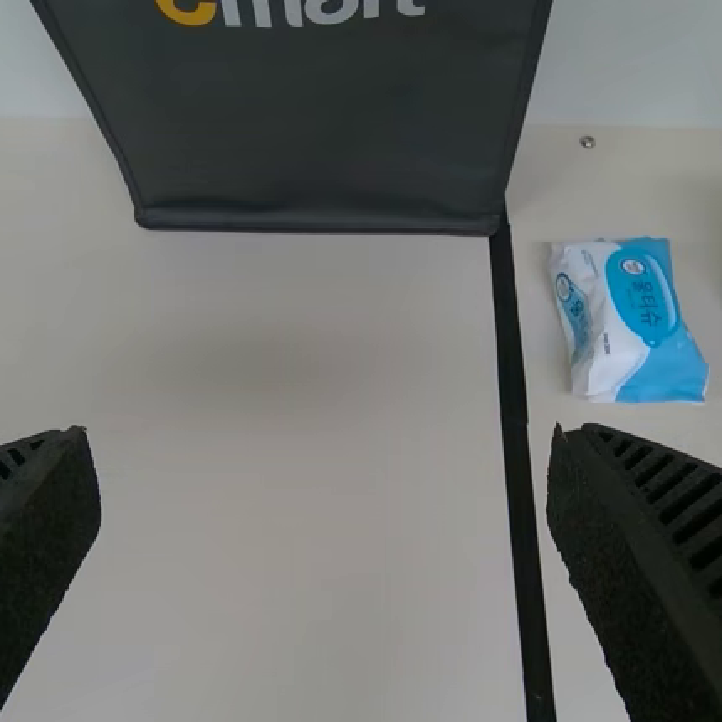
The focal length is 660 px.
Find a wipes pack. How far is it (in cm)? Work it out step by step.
Pixel: (635, 353)
Edges: (614, 243), (644, 401)
Size in pixels = √((644 - 614)² + (401 - 243)²) = 161 px
Actual size ≈ 11.7 cm
Depth = focal length × actual size / size in pixels = 660 × 11.7 / 161 = 48.0 cm
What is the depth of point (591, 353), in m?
0.447
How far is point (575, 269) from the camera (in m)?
0.478
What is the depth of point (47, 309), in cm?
50.6
